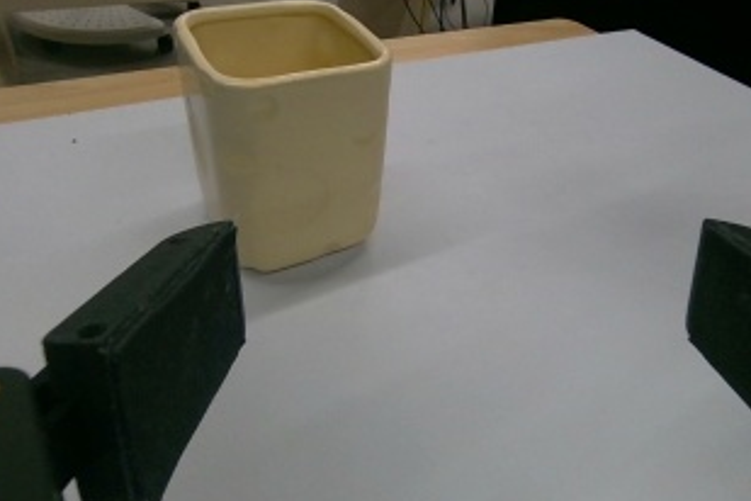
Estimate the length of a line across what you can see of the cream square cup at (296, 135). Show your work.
Real span ≈ 12.9 cm
Endpoints: (277, 2), (313, 255)
Span in pixels = √((313 - 277)² + (255 - 2)²) = 256 px
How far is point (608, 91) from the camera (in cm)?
49.2
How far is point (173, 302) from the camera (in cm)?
7.2
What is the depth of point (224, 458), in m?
0.198
